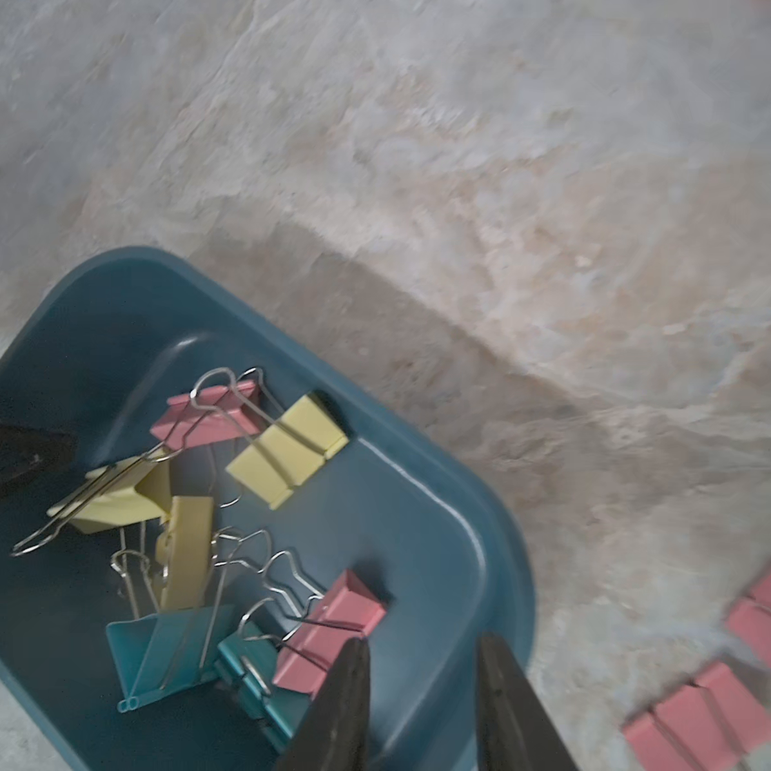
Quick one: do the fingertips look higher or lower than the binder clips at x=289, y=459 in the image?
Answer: lower
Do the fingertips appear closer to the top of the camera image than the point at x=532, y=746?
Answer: yes
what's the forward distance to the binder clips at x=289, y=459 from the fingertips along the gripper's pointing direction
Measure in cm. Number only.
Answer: 11.7
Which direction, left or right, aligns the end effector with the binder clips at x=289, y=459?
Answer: left
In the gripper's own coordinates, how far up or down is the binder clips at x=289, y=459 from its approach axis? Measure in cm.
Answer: down 2.9
